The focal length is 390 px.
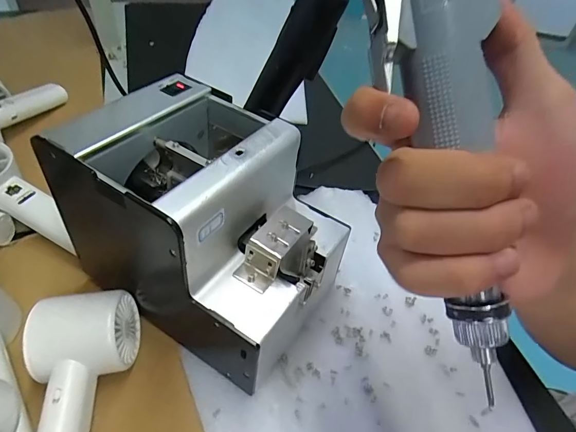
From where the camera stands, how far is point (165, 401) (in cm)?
26.5

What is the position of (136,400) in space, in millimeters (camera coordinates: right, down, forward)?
(-102, 125, 264)

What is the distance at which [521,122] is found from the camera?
0.164 meters

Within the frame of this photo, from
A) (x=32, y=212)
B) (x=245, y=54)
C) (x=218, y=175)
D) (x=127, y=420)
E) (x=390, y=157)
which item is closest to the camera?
(x=390, y=157)

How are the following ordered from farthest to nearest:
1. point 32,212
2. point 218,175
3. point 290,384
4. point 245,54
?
point 245,54, point 32,212, point 290,384, point 218,175

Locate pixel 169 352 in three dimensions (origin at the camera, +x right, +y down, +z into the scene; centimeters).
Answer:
(-8.9, 10.2, 29.2)

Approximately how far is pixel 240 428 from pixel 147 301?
11.6 cm

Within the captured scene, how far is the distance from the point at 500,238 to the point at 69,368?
10.06 inches

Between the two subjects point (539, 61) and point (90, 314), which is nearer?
point (539, 61)

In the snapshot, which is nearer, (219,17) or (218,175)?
(218,175)

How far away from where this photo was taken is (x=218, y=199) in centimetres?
22.5

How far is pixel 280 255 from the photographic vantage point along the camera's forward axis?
25.3cm

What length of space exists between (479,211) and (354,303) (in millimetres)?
218

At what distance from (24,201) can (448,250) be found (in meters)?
0.354

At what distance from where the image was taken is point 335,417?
276mm

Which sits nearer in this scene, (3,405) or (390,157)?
(390,157)

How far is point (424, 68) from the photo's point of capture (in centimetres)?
15.3

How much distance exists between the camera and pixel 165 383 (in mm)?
274

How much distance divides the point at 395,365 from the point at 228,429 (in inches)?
5.28

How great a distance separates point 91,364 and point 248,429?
11.2cm

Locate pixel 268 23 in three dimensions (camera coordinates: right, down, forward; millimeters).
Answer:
(-37, -365, 738)

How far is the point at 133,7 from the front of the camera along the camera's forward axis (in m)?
0.723

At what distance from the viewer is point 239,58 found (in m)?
0.837
